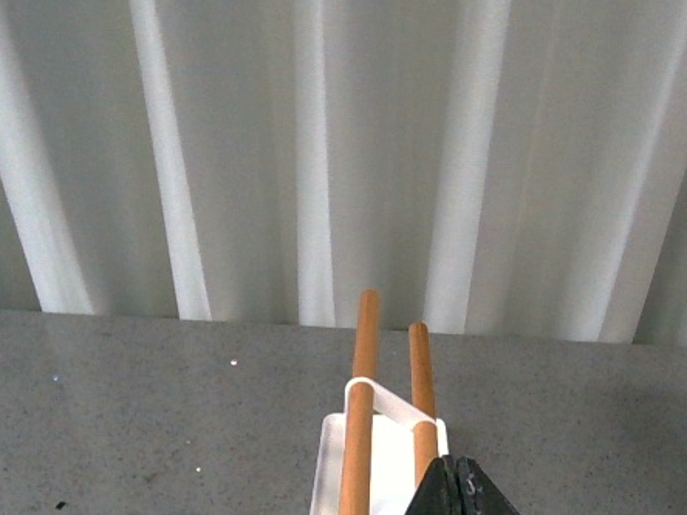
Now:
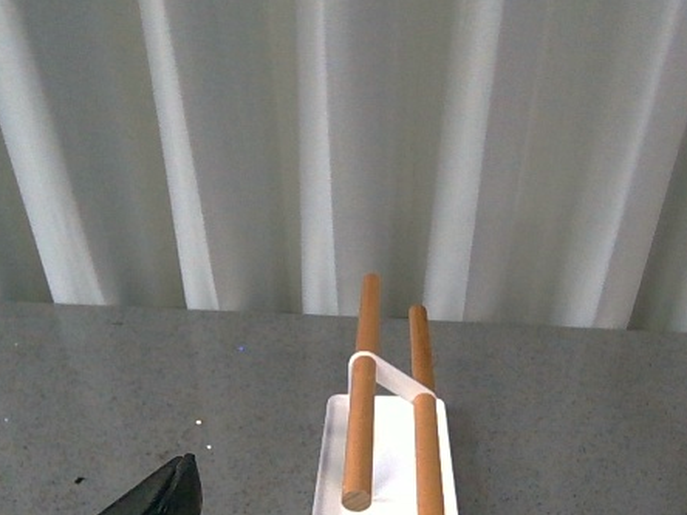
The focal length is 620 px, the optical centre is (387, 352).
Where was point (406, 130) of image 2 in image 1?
[407, 137]
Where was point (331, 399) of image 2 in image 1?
[327, 418]
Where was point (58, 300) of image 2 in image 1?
[45, 309]
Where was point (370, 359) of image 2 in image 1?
[368, 386]
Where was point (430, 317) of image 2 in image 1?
[431, 331]
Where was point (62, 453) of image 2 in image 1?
[44, 476]
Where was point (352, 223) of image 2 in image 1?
[350, 233]
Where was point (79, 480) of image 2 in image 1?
[61, 505]
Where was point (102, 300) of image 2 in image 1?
[91, 309]
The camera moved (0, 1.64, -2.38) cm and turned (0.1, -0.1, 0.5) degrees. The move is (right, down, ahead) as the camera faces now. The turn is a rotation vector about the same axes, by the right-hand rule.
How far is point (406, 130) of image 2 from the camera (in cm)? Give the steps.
In image 1: (407, 137)
Lens distortion: small
Without the rotation = (407, 137) rotated by (-0.1, 0.1, -0.5) degrees = (406, 138)
Disparity in y = 138 - 130 = 8 px, too small to triangulate
Depth: about 63.1 cm
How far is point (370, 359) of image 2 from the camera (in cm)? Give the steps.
In image 1: (368, 386)
Lens distortion: small
Without the rotation = (368, 386) rotated by (-0.1, 0.1, -0.5) degrees = (369, 387)
Disparity in y = 387 - 359 = 28 px
Pixels from centre = 387 - 352 = 35 px
Depth = (focal length * move down - pixels from centre * move ahead) / disparity = (620 * 1.64 - 35 * (-2.38)) / 28 = (1016.8 - (-83.3)) / 28 = 1100.1 / 28 = 39.3 cm
